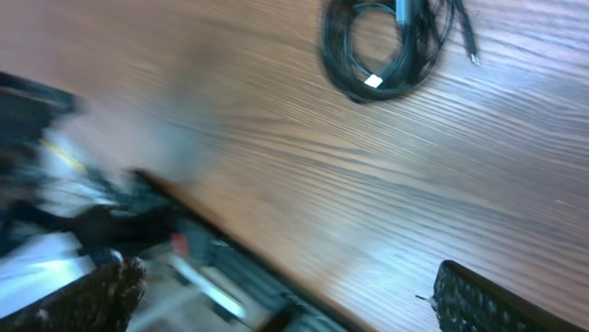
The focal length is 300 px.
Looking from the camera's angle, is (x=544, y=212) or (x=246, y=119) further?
(x=246, y=119)

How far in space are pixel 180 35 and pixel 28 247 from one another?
1.110ft

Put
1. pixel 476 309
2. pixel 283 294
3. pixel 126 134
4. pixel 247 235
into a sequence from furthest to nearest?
pixel 126 134, pixel 247 235, pixel 283 294, pixel 476 309

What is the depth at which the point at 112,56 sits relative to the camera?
0.567 meters

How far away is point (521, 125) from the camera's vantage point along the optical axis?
0.786 feet

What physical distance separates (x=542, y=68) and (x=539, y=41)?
0.020 m

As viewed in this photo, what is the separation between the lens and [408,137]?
0.290 m

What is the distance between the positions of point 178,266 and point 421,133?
0.454 metres

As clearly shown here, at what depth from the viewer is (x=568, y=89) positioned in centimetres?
22.0

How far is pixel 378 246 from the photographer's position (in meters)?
0.328

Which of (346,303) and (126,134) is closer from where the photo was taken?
(346,303)

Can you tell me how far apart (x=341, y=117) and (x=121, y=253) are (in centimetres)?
34.3

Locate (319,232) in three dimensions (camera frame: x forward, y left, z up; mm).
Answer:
(368, -34, -84)

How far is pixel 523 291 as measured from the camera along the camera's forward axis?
25.9cm

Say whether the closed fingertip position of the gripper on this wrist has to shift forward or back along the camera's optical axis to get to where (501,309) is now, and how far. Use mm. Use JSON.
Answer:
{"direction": "back", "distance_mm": 28}

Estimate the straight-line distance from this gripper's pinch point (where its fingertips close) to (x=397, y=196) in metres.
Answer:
0.238

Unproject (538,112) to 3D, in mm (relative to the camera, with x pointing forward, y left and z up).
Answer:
(232, -194, 40)

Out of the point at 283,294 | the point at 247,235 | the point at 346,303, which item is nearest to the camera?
the point at 346,303

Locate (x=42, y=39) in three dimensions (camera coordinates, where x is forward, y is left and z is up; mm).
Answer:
(701, 590, 296)

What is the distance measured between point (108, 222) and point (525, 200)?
465 mm

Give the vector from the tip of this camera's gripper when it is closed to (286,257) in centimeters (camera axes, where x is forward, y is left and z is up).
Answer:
(31.1, 0.7, -9.2)

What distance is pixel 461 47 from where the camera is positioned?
25.3 cm

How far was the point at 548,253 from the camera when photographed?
0.244m

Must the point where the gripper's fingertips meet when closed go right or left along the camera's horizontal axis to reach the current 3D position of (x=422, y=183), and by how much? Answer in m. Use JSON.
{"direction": "right", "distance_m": 0.128}

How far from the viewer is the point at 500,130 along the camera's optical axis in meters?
0.248

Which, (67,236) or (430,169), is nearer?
(430,169)

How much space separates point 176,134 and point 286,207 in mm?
238
